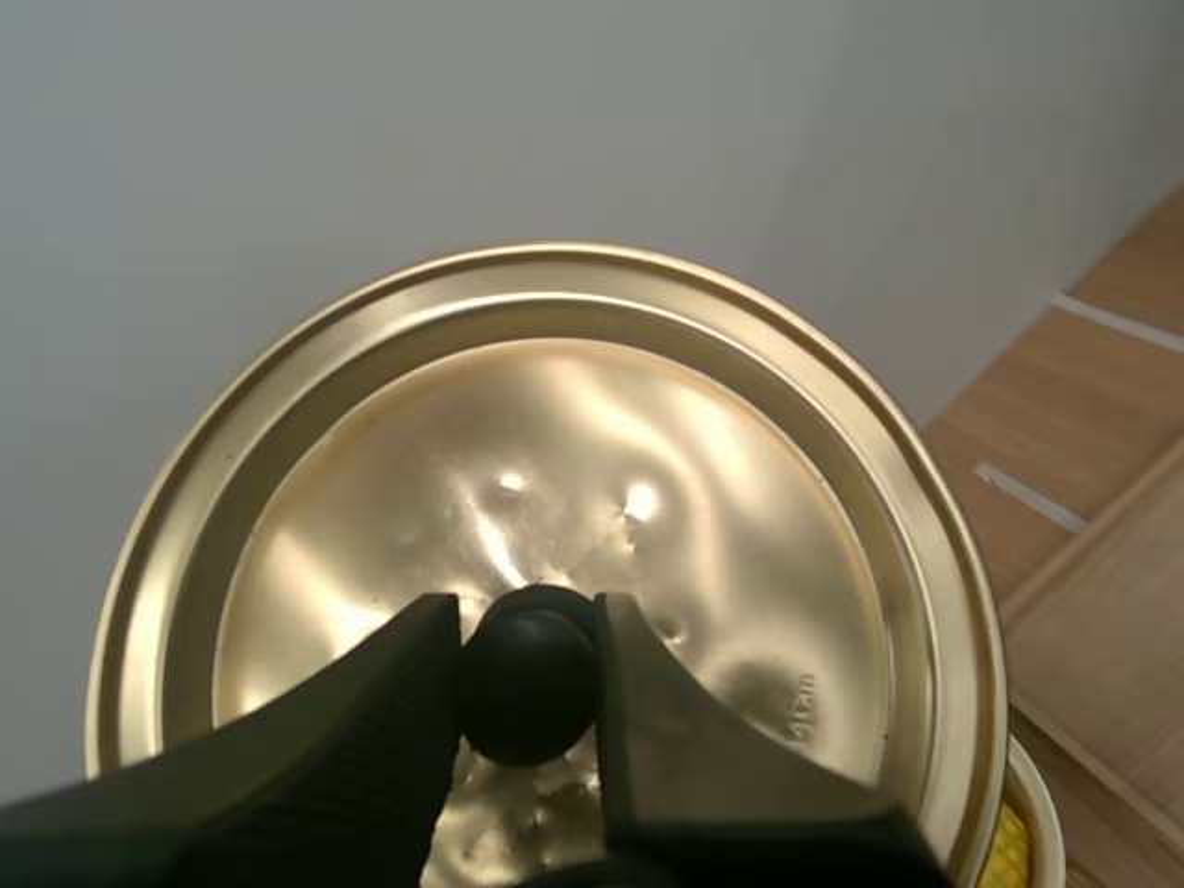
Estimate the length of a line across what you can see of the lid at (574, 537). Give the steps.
True size ≈ 15.8 cm
Opposite edges: (156, 485), (986, 590)
Size in pixels = √((986 − 156)² + (590 − 485)²) = 837 px
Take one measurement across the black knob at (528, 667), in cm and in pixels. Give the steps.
True size ≈ 2.9 cm
Opposite edges: (528, 587), (528, 764)
Size in pixels = 764 − 587 = 177 px
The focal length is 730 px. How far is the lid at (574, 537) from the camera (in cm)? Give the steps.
Depth = focal length × true size ÷ size in pixels = 730 × 15.8 ÷ 837 = 13.8 cm
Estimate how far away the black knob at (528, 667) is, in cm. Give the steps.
Depth = focal length × true size ÷ size in pixels = 730 × 2.9 ÷ 177 = 12.0 cm
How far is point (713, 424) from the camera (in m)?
0.15
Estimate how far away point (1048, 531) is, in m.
0.50
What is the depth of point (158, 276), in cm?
26.1
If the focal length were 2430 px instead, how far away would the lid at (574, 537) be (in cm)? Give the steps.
Depth = focal length × true size ÷ size in pixels = 2430 × 15.8 ÷ 837 = 45.9 cm
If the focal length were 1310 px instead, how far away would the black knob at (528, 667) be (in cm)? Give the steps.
Depth = focal length × true size ÷ size in pixels = 1310 × 2.9 ÷ 177 = 21.5 cm
